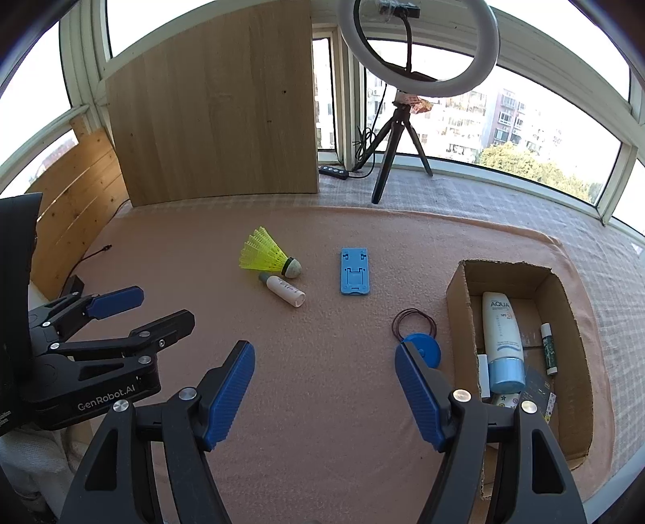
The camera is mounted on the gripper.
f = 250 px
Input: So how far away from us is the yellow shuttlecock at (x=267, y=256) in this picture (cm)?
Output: The estimated depth of the yellow shuttlecock at (x=267, y=256) from the camera is 31.9cm.
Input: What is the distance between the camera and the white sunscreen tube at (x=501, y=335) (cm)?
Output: Relative to the camera, the white sunscreen tube at (x=501, y=335) sits at a depth of 21.8cm.
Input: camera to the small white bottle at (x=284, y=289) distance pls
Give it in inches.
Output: The camera sees the small white bottle at (x=284, y=289) at a depth of 12.1in.
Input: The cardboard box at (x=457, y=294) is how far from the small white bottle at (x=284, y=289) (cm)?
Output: Measured point to point, the small white bottle at (x=284, y=289) and the cardboard box at (x=457, y=294) are 20.8cm apart.
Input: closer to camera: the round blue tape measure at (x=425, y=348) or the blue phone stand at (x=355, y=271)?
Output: Between the blue phone stand at (x=355, y=271) and the round blue tape measure at (x=425, y=348), the nearer to the camera turns out to be the round blue tape measure.
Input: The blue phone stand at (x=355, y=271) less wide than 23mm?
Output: no
